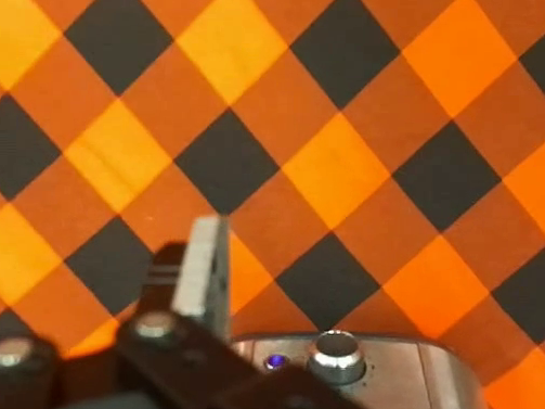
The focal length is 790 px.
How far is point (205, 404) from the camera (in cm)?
9.8
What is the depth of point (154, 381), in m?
0.10
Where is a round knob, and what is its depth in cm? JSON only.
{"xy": [334, 355], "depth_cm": 34.9}
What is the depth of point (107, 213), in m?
0.40
